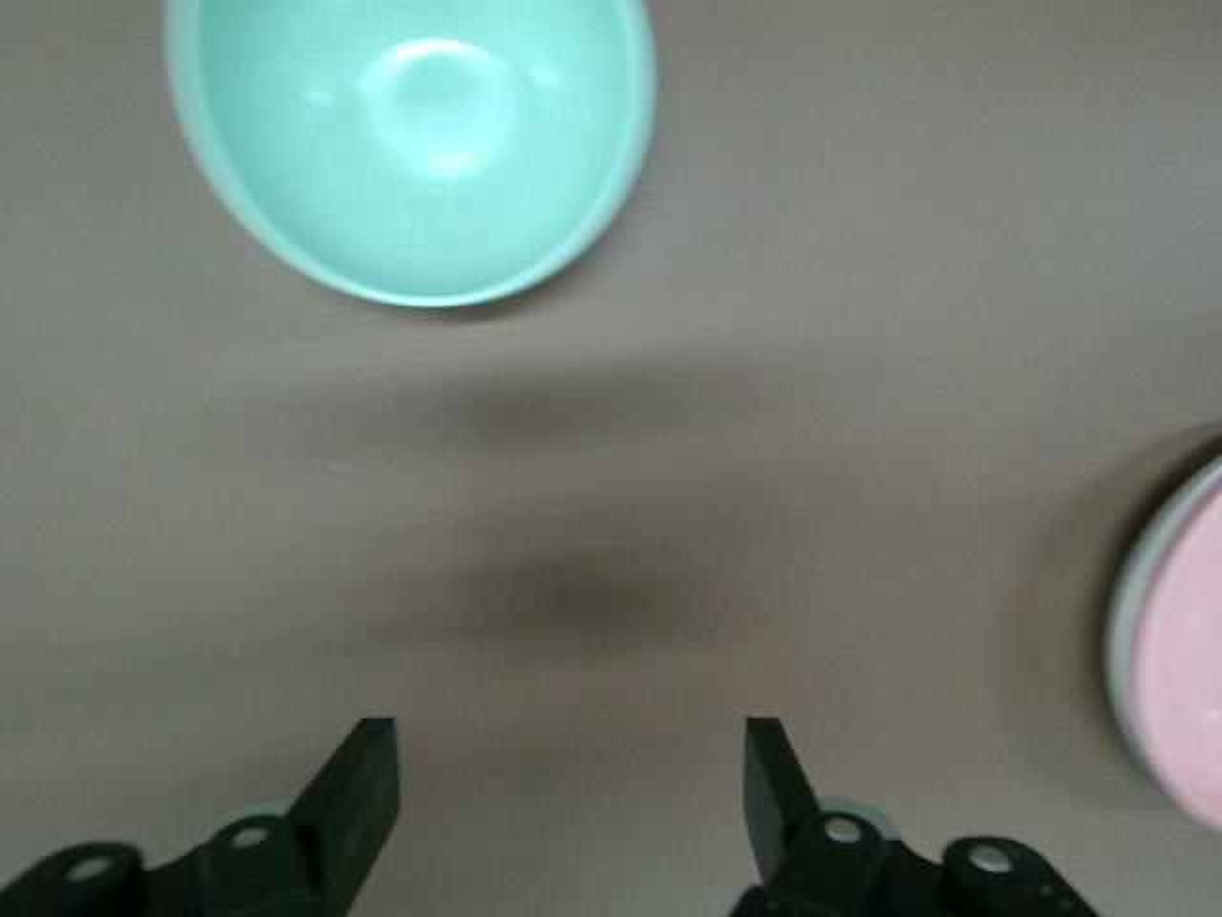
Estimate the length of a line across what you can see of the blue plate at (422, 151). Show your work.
Actual size ~ 13.4 cm
Opposite edges: (193, 152), (644, 152)
Apparent size = 644 - 193 = 451 px
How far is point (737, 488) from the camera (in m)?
0.313
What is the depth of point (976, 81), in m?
0.288
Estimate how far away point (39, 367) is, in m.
0.275
